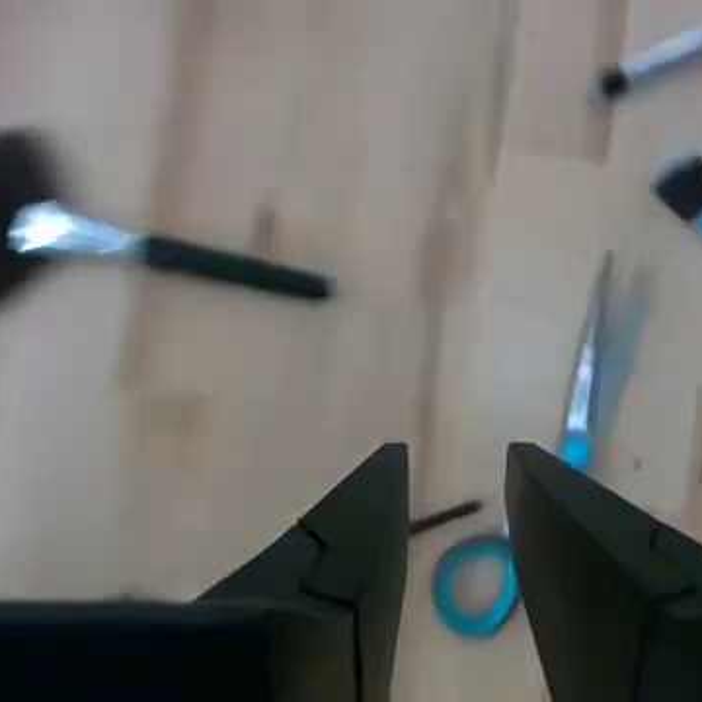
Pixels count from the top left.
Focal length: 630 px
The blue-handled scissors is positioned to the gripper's right.
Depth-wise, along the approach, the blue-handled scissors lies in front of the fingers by 5 inches.
